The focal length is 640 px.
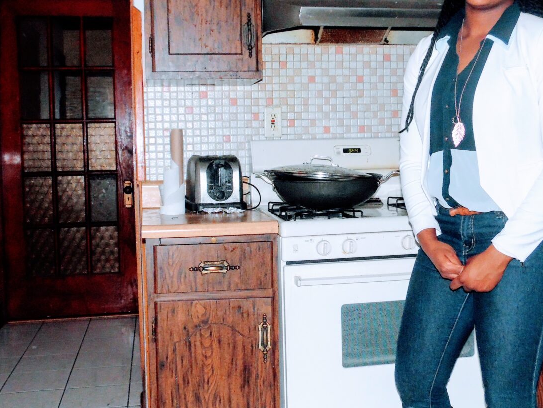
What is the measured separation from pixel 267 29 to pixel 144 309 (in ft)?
3.86

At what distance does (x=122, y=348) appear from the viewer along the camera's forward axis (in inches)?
142

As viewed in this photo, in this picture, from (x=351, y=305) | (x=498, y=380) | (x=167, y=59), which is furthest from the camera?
(x=167, y=59)

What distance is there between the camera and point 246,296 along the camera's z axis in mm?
1953

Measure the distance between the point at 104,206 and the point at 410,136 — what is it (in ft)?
10.1

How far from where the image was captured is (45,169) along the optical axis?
13.7 feet

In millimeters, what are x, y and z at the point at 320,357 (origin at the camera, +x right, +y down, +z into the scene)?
(146, 458, 1919)

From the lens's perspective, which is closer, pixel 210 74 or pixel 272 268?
pixel 272 268

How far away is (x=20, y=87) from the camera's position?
4084 mm

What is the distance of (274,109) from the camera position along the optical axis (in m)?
2.62

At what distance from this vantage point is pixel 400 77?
2683 millimetres

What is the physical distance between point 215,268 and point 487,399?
0.86m

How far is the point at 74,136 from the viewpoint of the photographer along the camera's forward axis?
4.18 m

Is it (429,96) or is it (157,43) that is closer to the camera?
(429,96)

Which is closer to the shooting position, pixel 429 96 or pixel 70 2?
pixel 429 96

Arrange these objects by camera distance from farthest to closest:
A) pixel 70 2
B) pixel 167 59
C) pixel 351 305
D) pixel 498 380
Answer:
pixel 70 2 → pixel 167 59 → pixel 351 305 → pixel 498 380

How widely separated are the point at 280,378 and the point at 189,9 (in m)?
1.30

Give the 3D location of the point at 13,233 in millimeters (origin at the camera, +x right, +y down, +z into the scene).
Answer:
(-1660, 186, 4150)

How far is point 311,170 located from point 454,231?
847mm

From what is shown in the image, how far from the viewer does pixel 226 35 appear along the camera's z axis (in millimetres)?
2287

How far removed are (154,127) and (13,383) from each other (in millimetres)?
1515

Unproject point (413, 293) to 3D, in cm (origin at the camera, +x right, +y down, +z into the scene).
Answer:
(34, 22, 154)

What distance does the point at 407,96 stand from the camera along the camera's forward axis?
63.2 inches
